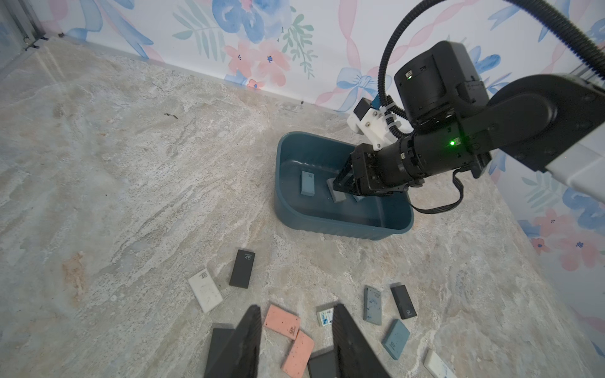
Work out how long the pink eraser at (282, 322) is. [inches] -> 1.8
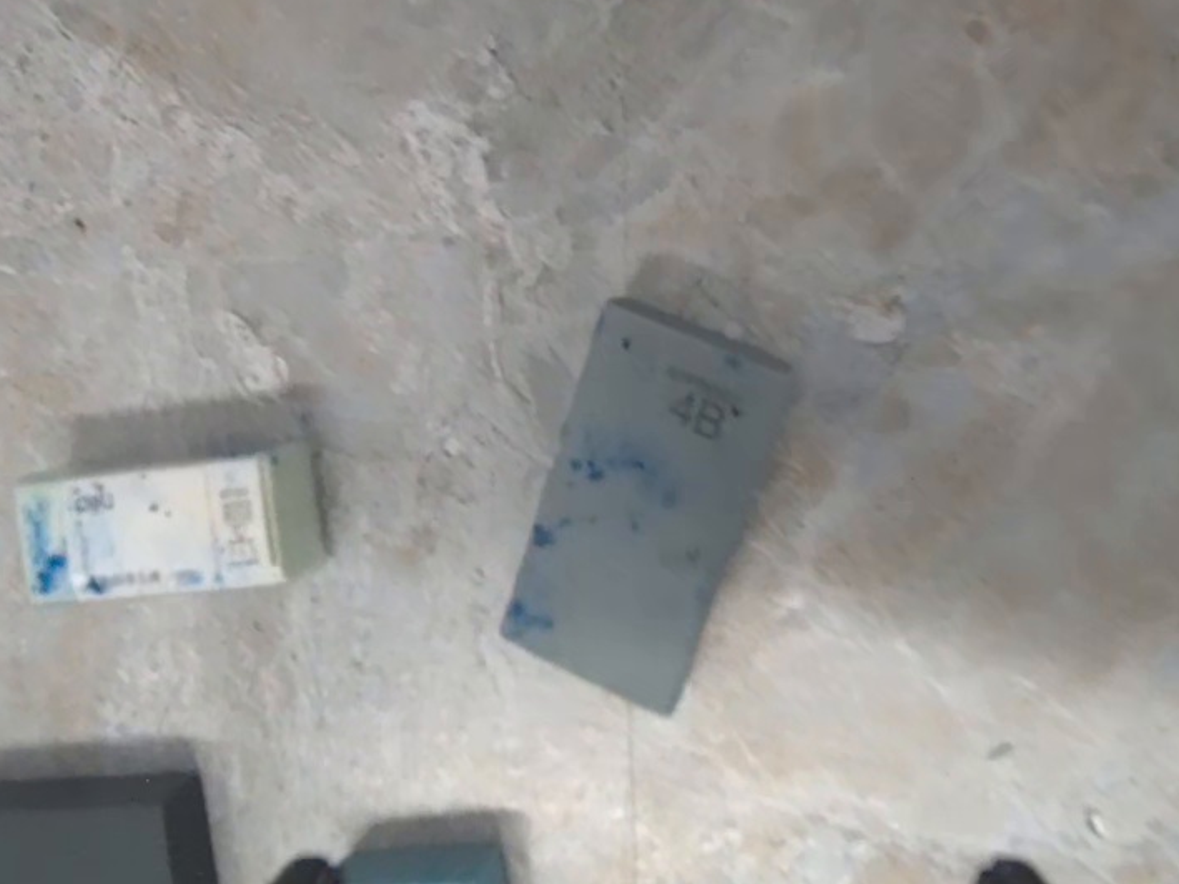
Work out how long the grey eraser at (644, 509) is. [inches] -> 1.8
